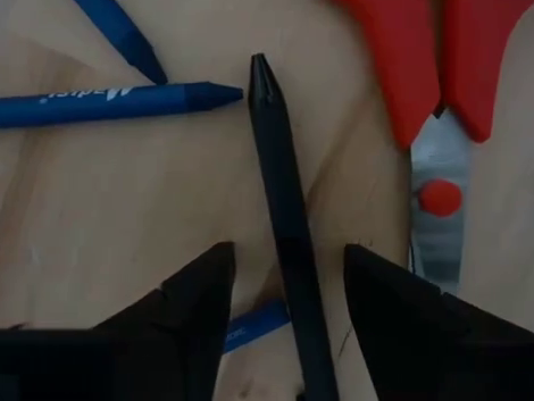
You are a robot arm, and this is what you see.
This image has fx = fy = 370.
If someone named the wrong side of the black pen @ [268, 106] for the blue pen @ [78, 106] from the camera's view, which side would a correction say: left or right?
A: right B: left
B
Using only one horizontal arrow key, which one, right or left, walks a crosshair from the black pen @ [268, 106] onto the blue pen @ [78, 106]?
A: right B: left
B
